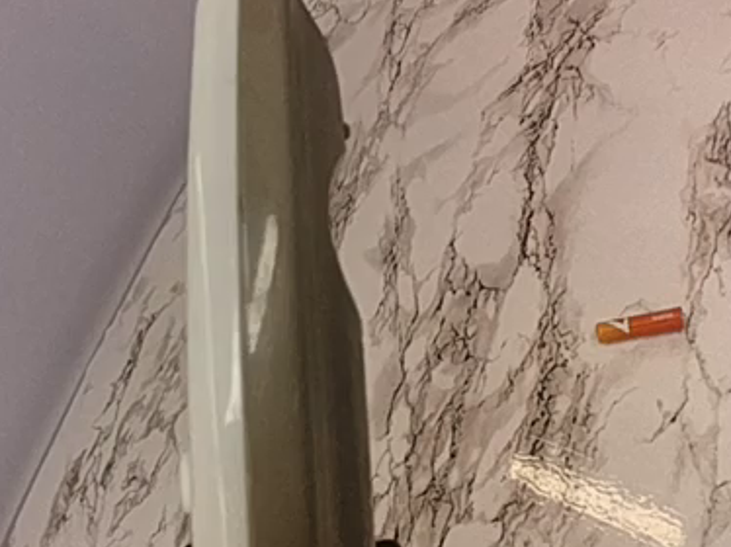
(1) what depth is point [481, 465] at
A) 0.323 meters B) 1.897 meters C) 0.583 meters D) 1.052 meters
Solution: A
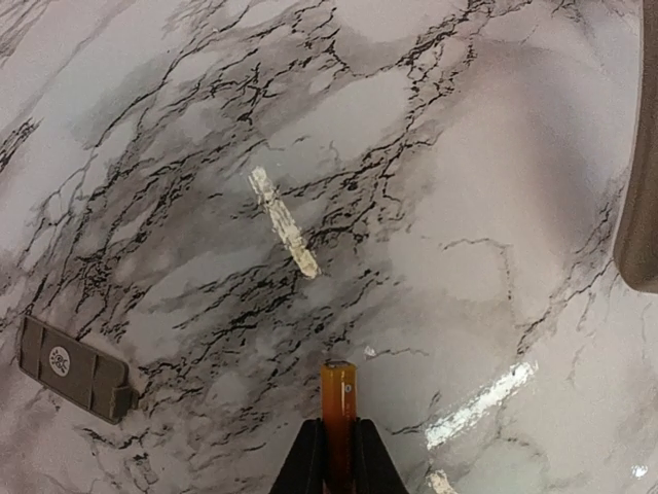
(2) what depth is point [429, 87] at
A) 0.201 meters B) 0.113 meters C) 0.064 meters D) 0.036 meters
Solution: B
